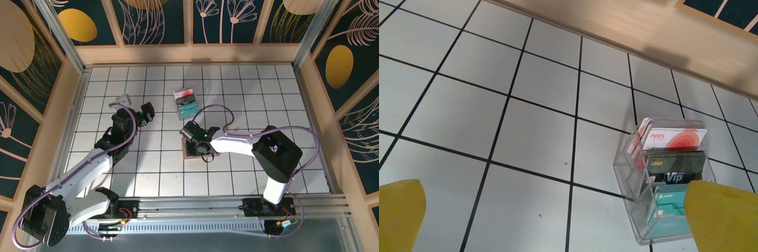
The approach depth from the fingertips to the teal card seen at 669,212 is about 13 centimetres.
The gripper, to aim squarely at the teal card seen at 669,212, must move in the image down.
Taken left-right from the claw, the teal card seen at 669,212 is located 13 centimetres right.
